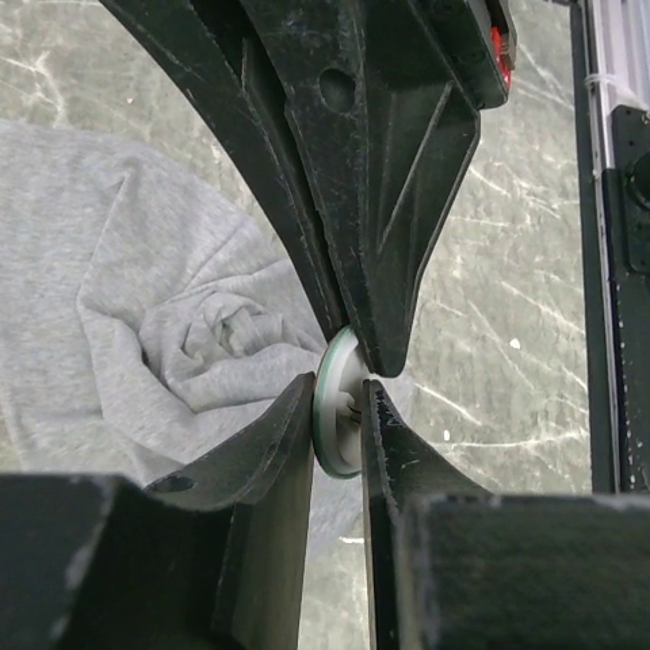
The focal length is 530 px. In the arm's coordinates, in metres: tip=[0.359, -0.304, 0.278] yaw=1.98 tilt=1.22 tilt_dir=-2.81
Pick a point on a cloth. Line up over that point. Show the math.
Cloth: pixel (153, 324)
Going straight down, the gripper lands at: (339, 391)
Gap right in the picture ≈ -0.095 m
Gap up in the picture ≈ 0.087 m
Picture right, in the arm's axes = (cos(yaw), sin(yaw)) = (cos(1.98), sin(1.98)) = (-0.398, 0.917)
Picture up, in the arm's axes = (-sin(yaw), cos(yaw)) = (-0.917, -0.398)
Move = gap right × picture right + gap up × picture up = -0.095 × (-0.398, 0.917) + 0.087 × (-0.917, -0.398) = (-0.042, -0.122) m
Target = tip + move = (0.359, -0.304) + (-0.042, -0.122) = (0.317, -0.426) m
Distance to move = √((-0.042)² + (-0.122)²) = 0.129 m
Lined up already (within 0.02 m)? 0.129 ≥ 0.02, so no
